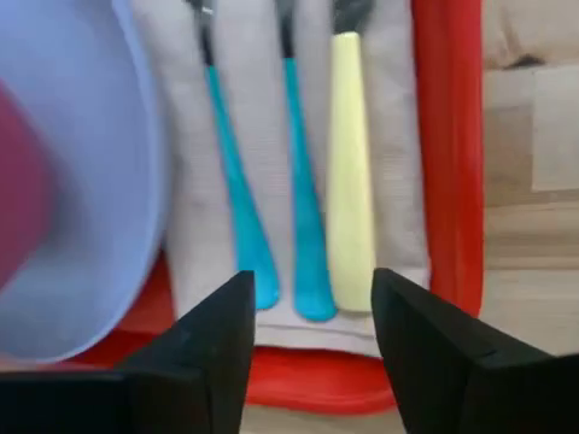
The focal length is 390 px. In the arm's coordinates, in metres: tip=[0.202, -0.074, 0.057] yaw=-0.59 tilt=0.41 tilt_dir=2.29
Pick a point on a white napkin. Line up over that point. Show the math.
White napkin: at (247, 53)
Spot straight below the gripper: (356, 231)
Gap right in the image ≈ -0.050 m
Gap up in the image ≈ 0.070 m
Image right, in the arm's axes = (cos(yaw), sin(yaw)) = (cos(-0.59), sin(-0.59)) = (0.831, -0.556)
Image up, in the arm's axes = (-sin(yaw), cos(yaw)) = (0.556, 0.831)
Move = gap right * image right + gap up * image up = -0.050 * (0.831, -0.556) + 0.070 * (0.556, 0.831) = (-0.003, 0.086) m
New position = tip + move = (0.202, -0.074) + (-0.003, 0.086) = (0.199, 0.012) m
Length of the move = sqrt((-0.003)^2 + 0.086^2) = 0.086 m
Already lined up (within 0.02 m)? 0.086 >= 0.02, so no
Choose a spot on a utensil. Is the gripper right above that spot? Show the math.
Utensil: at (349, 182)
Spot straight below the gripper: (356, 231)
Gap right in the image ≈ -0.005 m
Gap up in the image ≈ 0.020 m
Image right, in the arm's axes = (cos(yaw), sin(yaw)) = (cos(-0.59), sin(-0.59)) = (0.831, -0.556)
Image up, in the arm's axes = (-sin(yaw), cos(yaw)) = (0.556, 0.831)
Move = gap right * image right + gap up * image up = -0.005 * (0.831, -0.556) + 0.020 * (0.556, 0.831) = (0.007, 0.019) m
New position = tip + move = (0.202, -0.074) + (0.007, 0.019) = (0.209, -0.055) m
Length of the move = sqrt(0.007^2 + 0.019^2) = 0.02025 m
Lined up (within 0.02 m)? 0.02025 >= 0.02, so no
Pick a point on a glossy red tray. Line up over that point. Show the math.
Glossy red tray: at (322, 381)
Spot straight below the gripper: (356, 231)
Gap right in the image ≈ -0.011 m
Gap up in the image ≈ -0.072 m
Image right, in the arm's axes = (cos(yaw), sin(yaw)) = (cos(-0.59), sin(-0.59)) = (0.831, -0.556)
Image up, in the arm's axes = (-sin(yaw), cos(yaw)) = (0.556, 0.831)
Move = gap right * image right + gap up * image up = -0.011 * (0.831, -0.556) + (-0.072) * (0.556, 0.831) = (-0.049, -0.054) m
New position = tip + move = (0.202, -0.074) + (-0.049, -0.054) = (0.153, -0.128) m
Length of the move = sqrt((-0.049)^2 + (-0.054)^2) = 0.073 m
Already lined up (within 0.02 m)? 0.073 >= 0.02, so no
